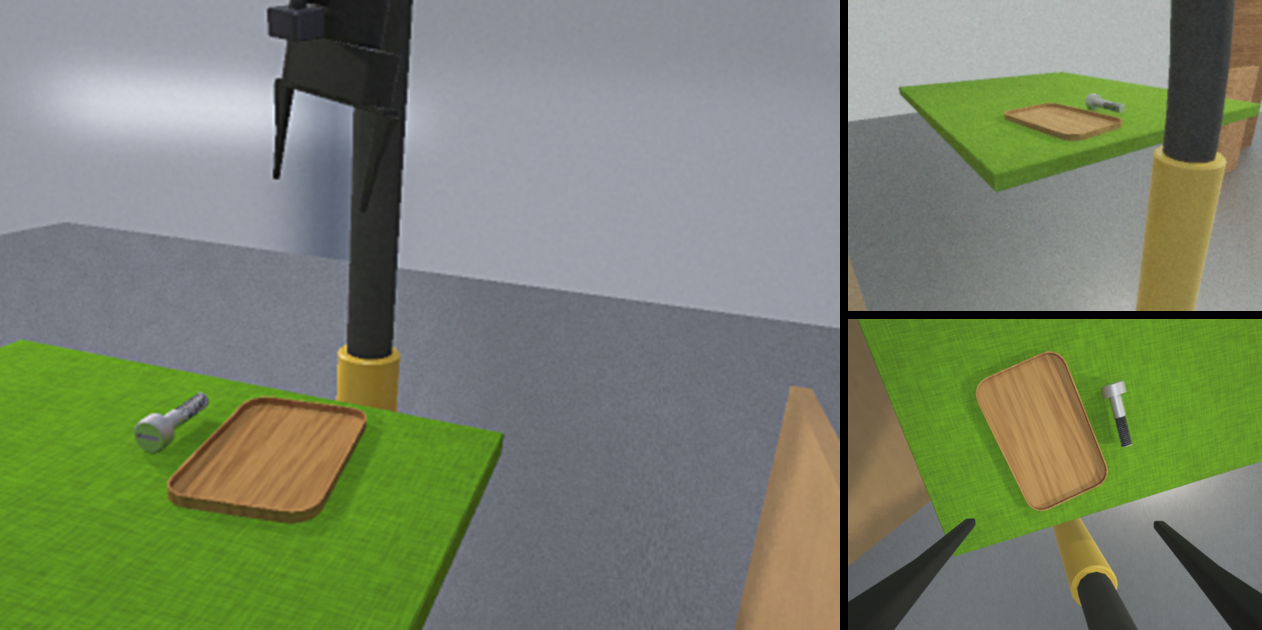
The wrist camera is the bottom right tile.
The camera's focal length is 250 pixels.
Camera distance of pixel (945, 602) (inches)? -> 57.0in
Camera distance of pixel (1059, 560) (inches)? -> 58.5in
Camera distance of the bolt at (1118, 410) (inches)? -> 15.4in
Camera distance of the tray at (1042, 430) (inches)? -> 16.1in
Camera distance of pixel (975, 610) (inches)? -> 58.3in
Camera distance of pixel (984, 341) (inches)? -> 14.8in
